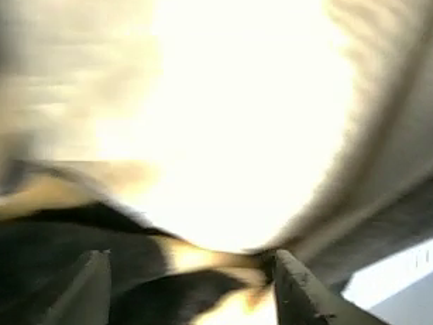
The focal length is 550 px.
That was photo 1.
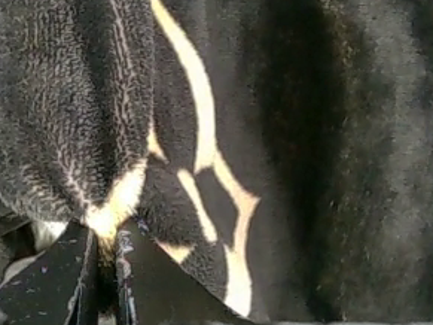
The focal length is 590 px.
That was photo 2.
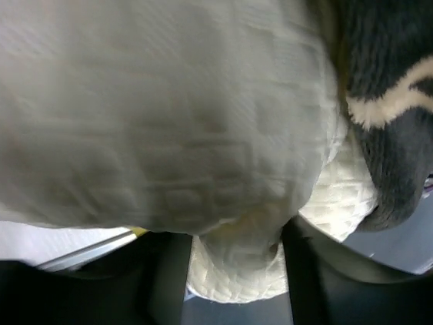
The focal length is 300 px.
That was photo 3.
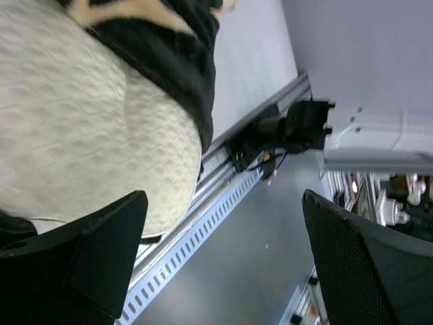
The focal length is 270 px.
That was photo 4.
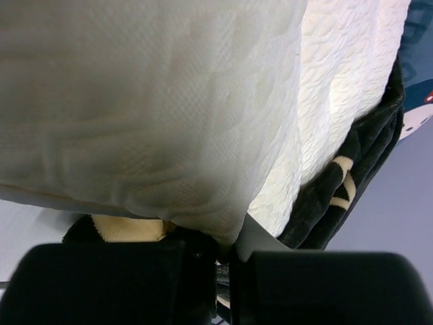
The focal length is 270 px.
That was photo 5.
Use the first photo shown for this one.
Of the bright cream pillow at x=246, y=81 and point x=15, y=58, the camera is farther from the bright cream pillow at x=246, y=81.
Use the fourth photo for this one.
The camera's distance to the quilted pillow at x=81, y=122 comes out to 205 mm.
